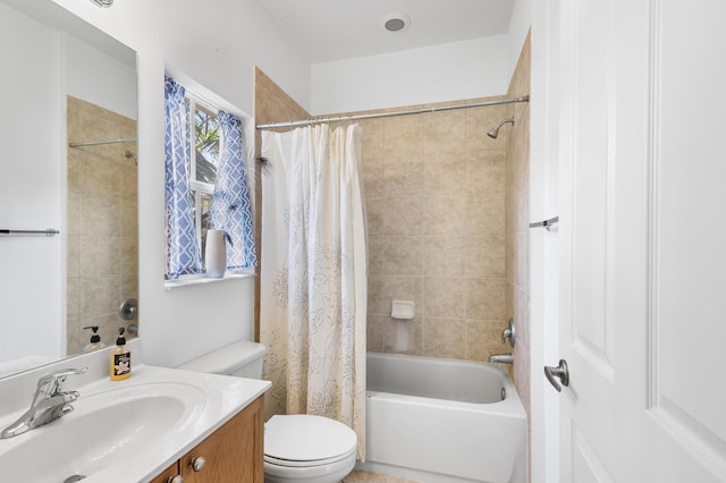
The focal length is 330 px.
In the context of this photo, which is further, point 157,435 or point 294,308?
point 294,308

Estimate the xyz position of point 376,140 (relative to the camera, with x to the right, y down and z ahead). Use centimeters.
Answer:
(10, -77, 253)

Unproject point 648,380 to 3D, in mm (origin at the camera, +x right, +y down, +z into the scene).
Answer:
(447, 218, 522)

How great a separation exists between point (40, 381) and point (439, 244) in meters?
2.09

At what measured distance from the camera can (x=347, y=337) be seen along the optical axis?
69.0 inches

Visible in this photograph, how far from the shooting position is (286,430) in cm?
151

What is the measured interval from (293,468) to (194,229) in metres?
1.10

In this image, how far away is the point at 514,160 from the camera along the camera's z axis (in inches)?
76.1

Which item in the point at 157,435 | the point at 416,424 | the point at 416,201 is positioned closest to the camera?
the point at 157,435

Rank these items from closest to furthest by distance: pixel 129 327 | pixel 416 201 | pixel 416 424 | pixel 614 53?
pixel 614 53
pixel 129 327
pixel 416 424
pixel 416 201

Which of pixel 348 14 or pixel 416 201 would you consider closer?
pixel 348 14

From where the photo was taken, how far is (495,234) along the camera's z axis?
2291 mm

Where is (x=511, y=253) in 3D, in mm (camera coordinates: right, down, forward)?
(900, 72, 2025)

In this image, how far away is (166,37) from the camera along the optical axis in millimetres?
1352

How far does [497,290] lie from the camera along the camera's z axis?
2281 millimetres

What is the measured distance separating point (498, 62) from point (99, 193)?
2.41 meters

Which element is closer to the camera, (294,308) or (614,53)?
(614,53)

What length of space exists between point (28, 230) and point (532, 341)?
1826mm

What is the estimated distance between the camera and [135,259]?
4.06ft

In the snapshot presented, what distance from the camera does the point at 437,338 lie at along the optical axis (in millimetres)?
2406

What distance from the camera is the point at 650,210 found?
1.70 feet

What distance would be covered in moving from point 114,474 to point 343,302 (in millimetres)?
1173

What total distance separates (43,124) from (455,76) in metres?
2.28
